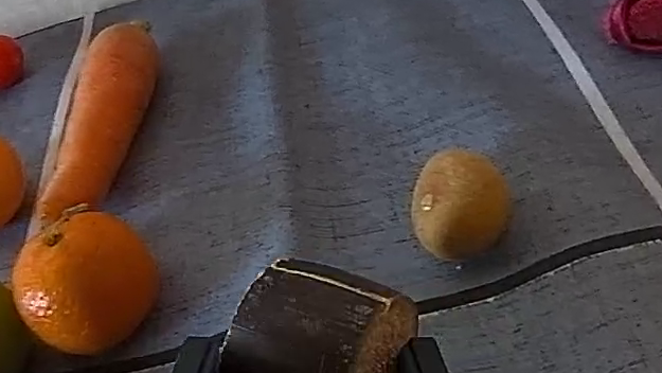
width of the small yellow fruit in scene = 25 millimetres
